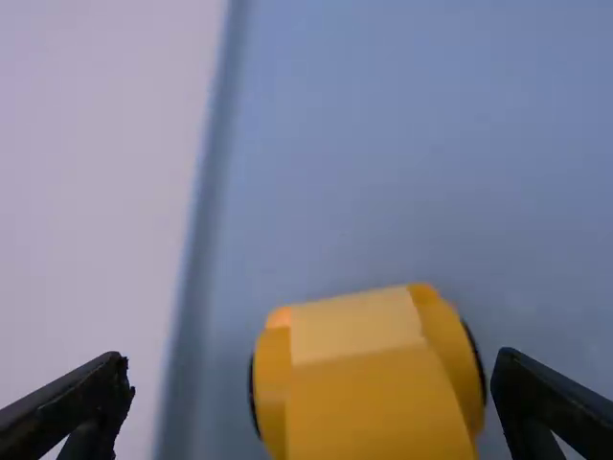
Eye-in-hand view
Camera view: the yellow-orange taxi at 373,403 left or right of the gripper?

right

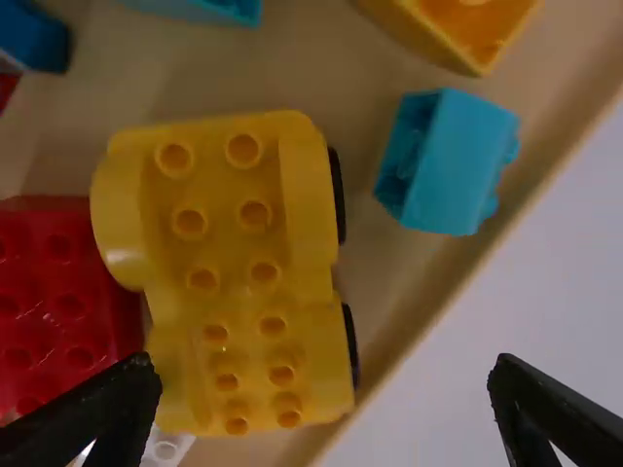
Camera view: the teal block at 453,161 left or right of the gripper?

right

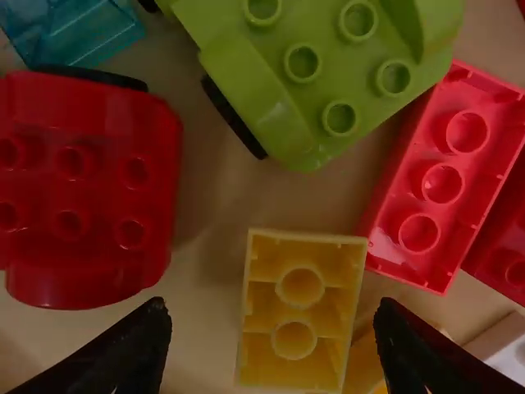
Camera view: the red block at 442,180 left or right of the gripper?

right

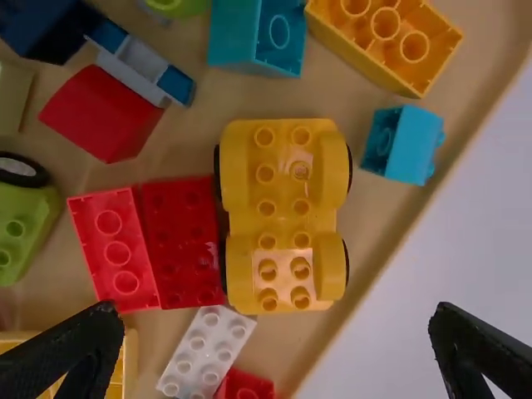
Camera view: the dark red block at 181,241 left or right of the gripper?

left

